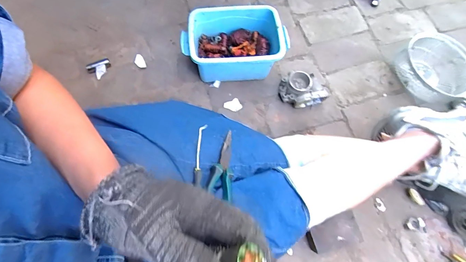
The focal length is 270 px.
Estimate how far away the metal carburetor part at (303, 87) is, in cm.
82.1
